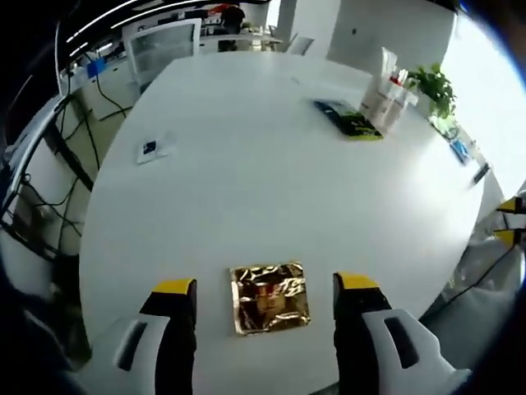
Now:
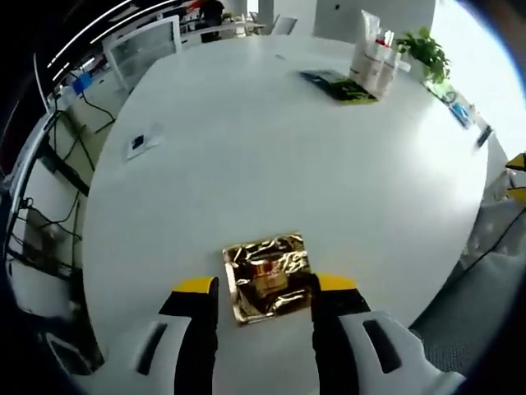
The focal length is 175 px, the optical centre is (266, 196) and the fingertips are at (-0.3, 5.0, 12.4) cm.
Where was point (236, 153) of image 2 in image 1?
[244, 177]
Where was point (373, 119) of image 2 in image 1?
[376, 156]
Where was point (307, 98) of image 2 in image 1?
[317, 128]
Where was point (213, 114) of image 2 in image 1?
[224, 133]
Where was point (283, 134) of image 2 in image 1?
[290, 165]
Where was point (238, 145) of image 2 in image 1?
[247, 169]
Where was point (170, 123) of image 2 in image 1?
[182, 131]
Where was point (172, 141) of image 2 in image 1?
[182, 152]
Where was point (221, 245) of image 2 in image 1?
[227, 264]
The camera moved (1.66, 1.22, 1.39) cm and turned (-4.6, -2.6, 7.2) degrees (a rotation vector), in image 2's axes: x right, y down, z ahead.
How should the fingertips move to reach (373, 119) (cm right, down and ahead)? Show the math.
Same point in image 1: (376, 156)
Lens distortion: too large to triangulate
Depth ≈ 22.0 cm
Right of the camera ≈ 17.1 cm
Down from the camera ≈ -12.3 cm
Offset = (right, down, depth) - fingertips = (17.1, -12.3, 22.0) - (-0.3, 5.0, 12.4) = (17.4, -17.3, 9.6) cm
Would the fingertips close on that exact spot? no
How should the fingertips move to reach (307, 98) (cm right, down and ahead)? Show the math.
Same point in image 1: (317, 128)
Lens distortion: too large to triangulate
Depth ≈ 23.9 cm
Right of the camera ≈ 6.6 cm
Down from the camera ≈ -15.5 cm
Offset = (right, down, depth) - fingertips = (6.6, -15.5, 23.9) - (-0.3, 5.0, 12.4) = (6.9, -20.5, 11.5) cm
Would the fingertips close on that exact spot? no
